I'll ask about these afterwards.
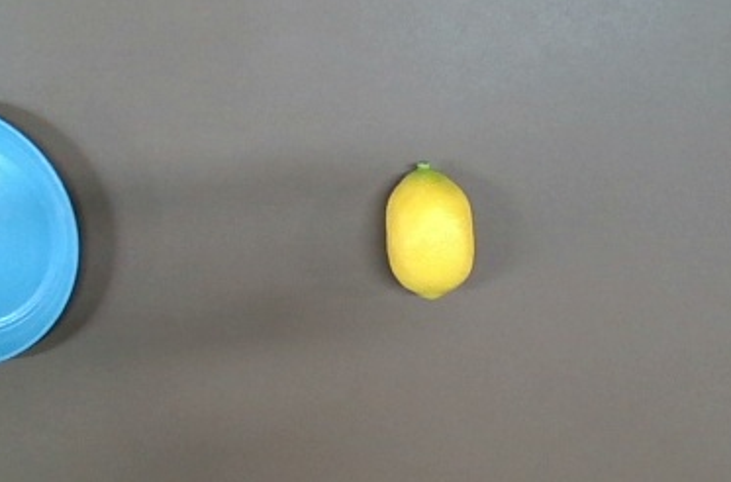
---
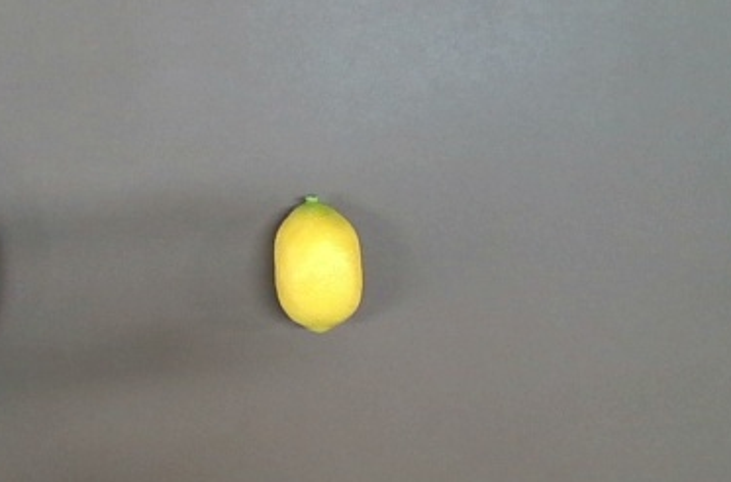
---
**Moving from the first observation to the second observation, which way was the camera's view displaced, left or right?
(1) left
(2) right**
2

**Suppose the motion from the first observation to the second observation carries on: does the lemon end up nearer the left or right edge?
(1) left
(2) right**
1

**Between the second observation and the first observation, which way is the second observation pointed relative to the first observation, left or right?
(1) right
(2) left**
1

